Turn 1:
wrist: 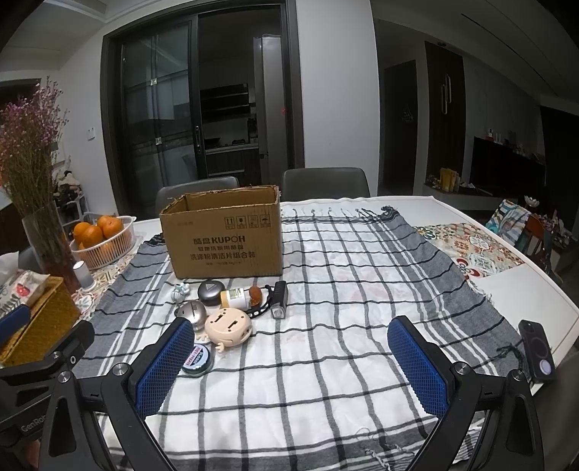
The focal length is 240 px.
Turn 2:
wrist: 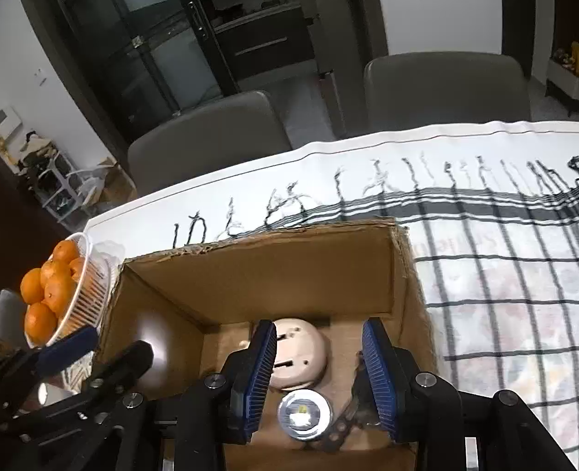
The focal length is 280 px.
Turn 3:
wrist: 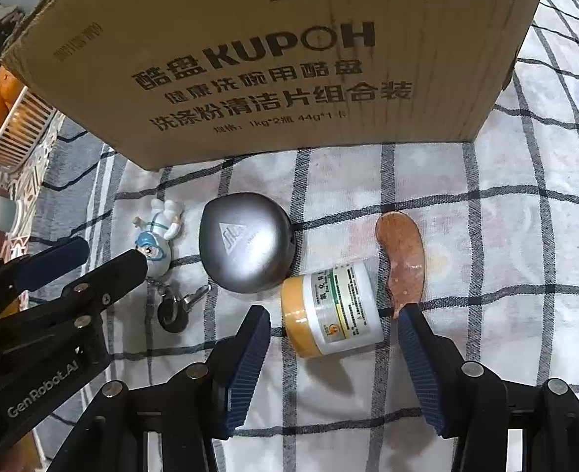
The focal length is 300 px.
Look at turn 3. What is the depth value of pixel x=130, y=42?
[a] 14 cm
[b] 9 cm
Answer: b
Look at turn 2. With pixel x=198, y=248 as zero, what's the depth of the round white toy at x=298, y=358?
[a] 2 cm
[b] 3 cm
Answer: b
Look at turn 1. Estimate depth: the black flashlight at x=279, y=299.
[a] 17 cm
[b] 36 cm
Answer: b
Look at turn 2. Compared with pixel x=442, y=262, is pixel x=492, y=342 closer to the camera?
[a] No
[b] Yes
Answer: b
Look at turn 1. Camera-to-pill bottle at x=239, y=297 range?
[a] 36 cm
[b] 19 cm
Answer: a
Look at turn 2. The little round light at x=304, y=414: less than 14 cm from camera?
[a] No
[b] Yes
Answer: a
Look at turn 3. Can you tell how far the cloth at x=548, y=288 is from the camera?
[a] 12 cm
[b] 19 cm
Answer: a
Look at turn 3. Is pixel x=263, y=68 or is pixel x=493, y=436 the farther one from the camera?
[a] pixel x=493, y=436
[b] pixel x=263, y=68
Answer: b
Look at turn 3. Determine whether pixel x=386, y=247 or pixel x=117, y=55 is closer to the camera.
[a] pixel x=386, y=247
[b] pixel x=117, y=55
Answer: b
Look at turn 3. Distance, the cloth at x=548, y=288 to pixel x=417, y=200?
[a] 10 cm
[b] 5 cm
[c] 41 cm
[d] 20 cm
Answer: a
